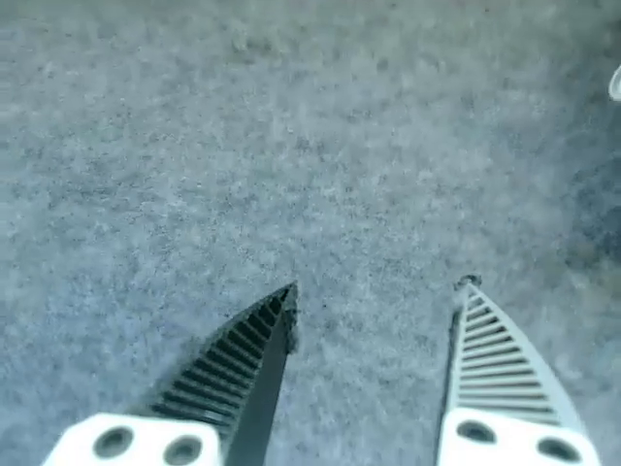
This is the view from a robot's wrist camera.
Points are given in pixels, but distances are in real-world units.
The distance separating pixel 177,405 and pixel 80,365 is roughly twelve centimetres.
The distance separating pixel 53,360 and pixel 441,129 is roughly twenty centimetres.
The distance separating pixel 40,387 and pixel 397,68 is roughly twenty-two centimetres.
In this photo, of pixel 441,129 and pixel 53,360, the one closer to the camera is pixel 53,360.
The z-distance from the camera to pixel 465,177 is twenty centimetres.
